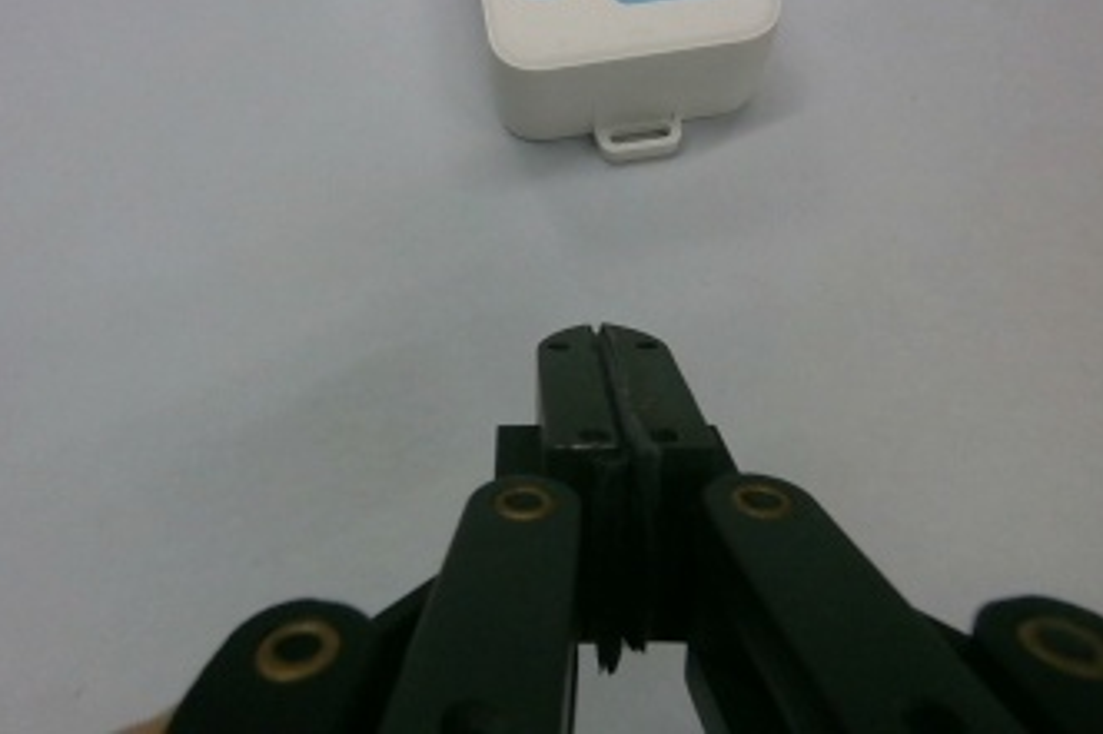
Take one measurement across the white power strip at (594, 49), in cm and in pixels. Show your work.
Real span ~ 6.4 cm
Edges: (493, 49), (765, 49)
Span in pixels = 765 - 493 = 272 px
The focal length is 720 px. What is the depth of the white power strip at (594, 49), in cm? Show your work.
Depth = focal length * real span / span in pixels = 720 * 6.4 / 272 = 16.9 cm
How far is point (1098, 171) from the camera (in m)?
0.183
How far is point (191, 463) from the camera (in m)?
0.163
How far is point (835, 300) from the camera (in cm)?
17.2
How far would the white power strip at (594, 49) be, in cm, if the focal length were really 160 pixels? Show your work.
Depth = focal length * real span / span in pixels = 160 * 6.4 / 272 = 3.8 cm
